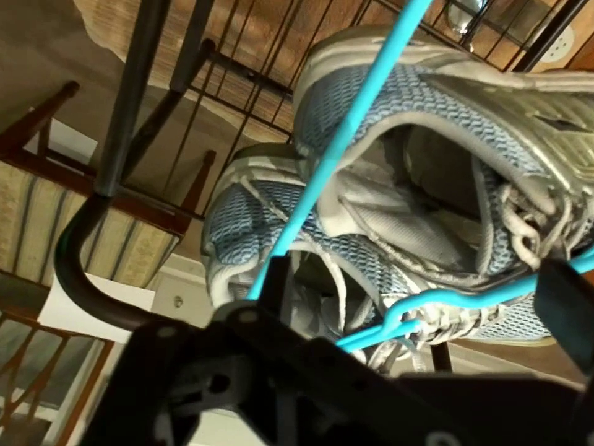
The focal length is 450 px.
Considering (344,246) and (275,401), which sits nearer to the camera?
(275,401)

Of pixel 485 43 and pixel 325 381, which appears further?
pixel 485 43

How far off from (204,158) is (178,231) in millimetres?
363

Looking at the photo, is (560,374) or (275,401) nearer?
(275,401)

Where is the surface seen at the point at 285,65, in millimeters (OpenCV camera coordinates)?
(-13, -194, 562)

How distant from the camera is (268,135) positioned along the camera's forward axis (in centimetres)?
64.4

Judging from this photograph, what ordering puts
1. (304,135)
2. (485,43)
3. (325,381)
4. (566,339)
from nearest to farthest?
(325,381) < (566,339) < (304,135) < (485,43)

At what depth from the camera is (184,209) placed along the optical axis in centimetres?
129.2

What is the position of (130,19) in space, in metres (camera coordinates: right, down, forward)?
(-0.197, -0.242, 0.556)

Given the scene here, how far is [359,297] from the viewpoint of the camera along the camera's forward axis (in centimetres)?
24.0

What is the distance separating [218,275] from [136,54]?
0.132 metres

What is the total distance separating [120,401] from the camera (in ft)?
0.288

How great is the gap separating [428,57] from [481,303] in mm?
122

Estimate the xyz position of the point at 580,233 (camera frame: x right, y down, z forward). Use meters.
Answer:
(0.122, 0.004, 0.189)

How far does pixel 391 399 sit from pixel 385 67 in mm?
111

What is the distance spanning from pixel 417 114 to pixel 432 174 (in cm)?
5.9

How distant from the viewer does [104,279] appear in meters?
1.363

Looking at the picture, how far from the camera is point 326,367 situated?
89 millimetres

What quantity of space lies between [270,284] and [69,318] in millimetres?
1481

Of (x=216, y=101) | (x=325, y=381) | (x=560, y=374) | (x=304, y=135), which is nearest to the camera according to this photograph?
(x=325, y=381)

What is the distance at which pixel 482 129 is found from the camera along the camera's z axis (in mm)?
186

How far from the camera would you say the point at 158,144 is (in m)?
1.579

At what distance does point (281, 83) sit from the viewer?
576 millimetres
